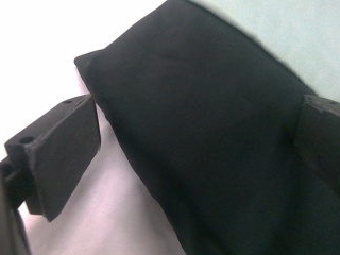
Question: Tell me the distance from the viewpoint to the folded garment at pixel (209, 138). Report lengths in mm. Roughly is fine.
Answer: 84

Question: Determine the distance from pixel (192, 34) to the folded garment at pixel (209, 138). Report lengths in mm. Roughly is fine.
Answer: 44

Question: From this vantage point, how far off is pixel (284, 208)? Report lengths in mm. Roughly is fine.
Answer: 88

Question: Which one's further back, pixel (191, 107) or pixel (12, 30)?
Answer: pixel (12, 30)

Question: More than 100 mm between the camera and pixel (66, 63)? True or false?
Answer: True

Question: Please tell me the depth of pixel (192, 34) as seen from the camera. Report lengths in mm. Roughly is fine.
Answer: 94

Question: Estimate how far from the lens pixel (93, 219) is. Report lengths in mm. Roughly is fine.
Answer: 111

